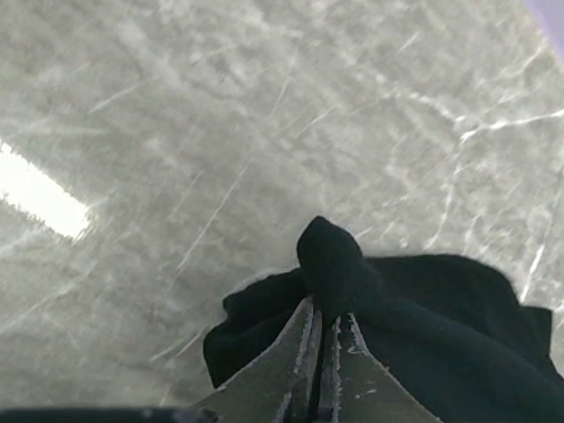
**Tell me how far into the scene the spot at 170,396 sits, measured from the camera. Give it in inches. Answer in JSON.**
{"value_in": 14.2}

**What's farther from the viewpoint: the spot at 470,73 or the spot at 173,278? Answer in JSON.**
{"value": "spot at 470,73"}

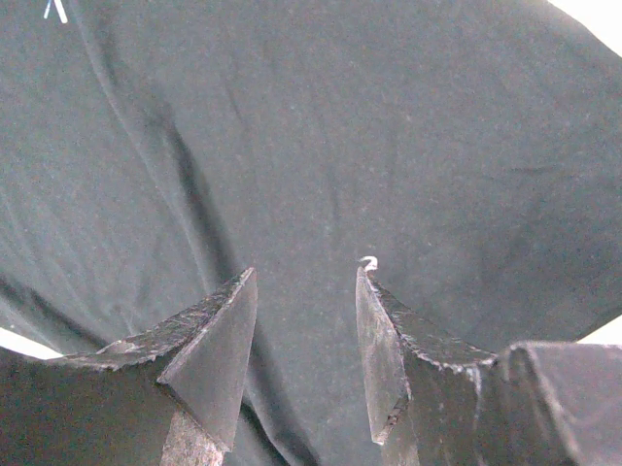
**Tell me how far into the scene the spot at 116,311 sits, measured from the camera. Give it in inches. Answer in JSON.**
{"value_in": 13.6}

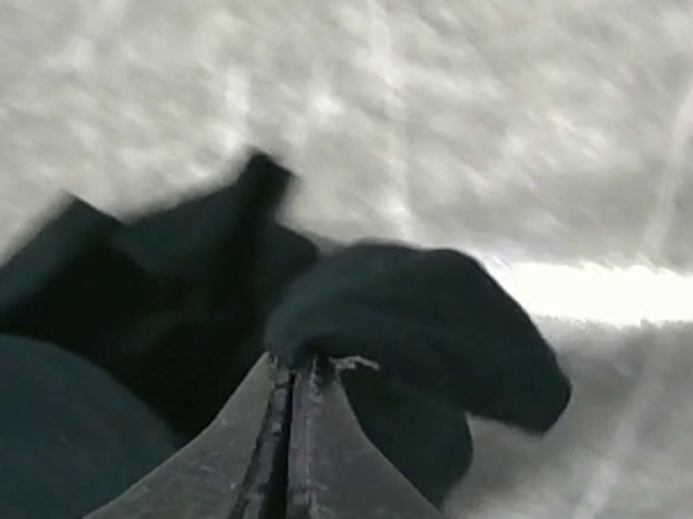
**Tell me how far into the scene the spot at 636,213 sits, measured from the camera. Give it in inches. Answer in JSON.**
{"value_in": 15.3}

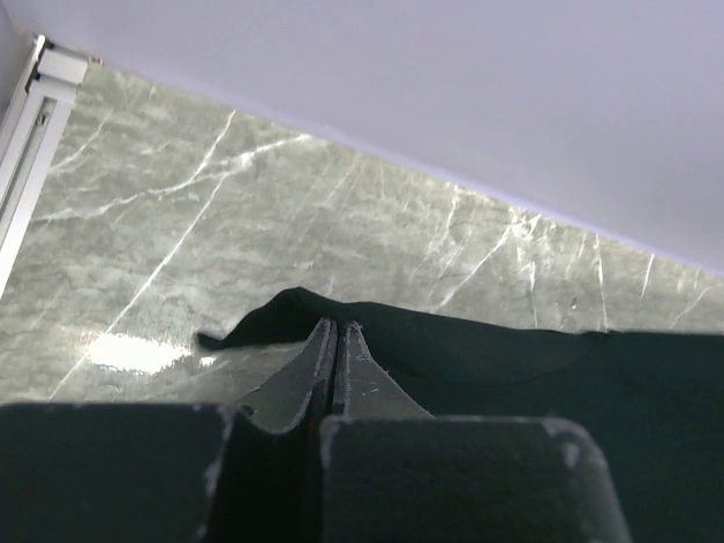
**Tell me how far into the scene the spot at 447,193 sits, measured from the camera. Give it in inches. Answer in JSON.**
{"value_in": 18.0}

